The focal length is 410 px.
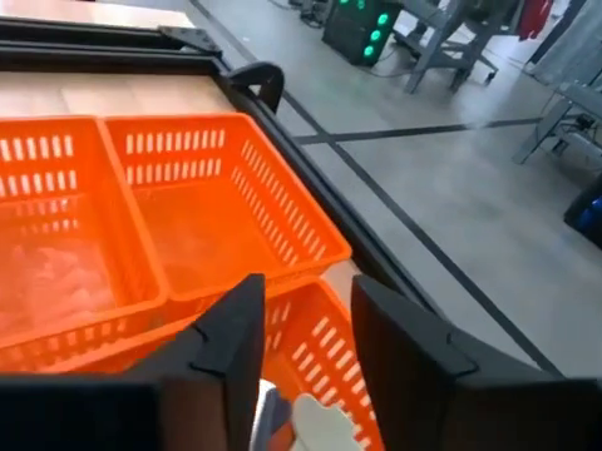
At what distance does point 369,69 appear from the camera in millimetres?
3236

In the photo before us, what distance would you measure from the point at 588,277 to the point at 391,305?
2382 mm

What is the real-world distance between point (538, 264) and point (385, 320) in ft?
7.181

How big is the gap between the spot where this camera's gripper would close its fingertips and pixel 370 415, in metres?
0.119

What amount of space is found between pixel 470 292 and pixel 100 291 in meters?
1.659

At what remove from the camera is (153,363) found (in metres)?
0.059

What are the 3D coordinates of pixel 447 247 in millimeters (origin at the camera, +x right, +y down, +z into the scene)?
(640, 97, 1837)

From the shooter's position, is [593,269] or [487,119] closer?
[593,269]

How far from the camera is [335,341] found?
21.3 cm

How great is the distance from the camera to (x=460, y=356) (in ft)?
0.216

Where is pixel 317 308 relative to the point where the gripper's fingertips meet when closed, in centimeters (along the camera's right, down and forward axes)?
(0.6, 2.6, 10.8)

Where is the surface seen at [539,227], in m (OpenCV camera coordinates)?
(1.265, 0.010, 2.236)

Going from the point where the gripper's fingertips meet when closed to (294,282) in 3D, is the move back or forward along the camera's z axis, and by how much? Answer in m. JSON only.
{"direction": "forward", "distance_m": 0.102}

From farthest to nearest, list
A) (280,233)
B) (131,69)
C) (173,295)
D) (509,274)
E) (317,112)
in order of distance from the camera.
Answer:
1. (317,112)
2. (509,274)
3. (131,69)
4. (280,233)
5. (173,295)

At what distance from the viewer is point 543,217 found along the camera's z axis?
7.656 ft

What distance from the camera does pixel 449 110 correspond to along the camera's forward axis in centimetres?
309.6

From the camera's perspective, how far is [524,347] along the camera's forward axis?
5.056 feet

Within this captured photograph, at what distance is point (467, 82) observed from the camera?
3749mm

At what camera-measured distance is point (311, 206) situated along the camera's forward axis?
265 mm

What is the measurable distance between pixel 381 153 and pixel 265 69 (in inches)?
75.07

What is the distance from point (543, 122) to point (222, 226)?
3.146 m

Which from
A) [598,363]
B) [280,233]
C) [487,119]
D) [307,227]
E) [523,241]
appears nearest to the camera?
[307,227]

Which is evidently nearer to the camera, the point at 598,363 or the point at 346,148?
the point at 598,363

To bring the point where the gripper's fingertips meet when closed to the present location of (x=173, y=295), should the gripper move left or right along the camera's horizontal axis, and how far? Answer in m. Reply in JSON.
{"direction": "left", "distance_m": 0.061}

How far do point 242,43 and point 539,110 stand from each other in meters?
2.759

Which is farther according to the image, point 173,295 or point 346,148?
point 346,148

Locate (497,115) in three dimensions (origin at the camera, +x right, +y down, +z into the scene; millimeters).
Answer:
(1563, -879, 3346)
